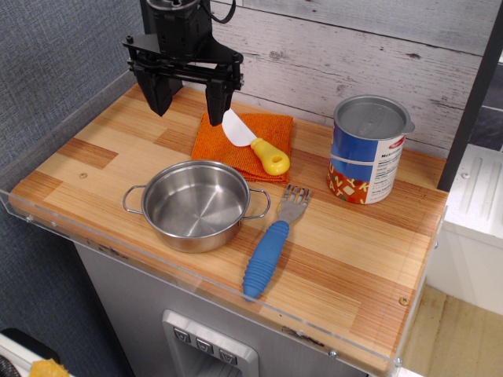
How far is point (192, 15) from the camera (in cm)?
35.3
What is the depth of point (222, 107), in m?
0.397
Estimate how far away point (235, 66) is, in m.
0.375
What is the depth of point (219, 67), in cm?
38.1
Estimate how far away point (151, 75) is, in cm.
39.4
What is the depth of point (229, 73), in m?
0.388
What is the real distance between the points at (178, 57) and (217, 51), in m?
0.031
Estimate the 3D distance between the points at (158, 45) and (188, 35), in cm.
3.9
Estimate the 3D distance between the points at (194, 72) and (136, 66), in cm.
4.8
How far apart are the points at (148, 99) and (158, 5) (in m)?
0.097
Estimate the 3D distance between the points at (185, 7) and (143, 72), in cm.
7.7
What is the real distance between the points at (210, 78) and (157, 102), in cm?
6.0
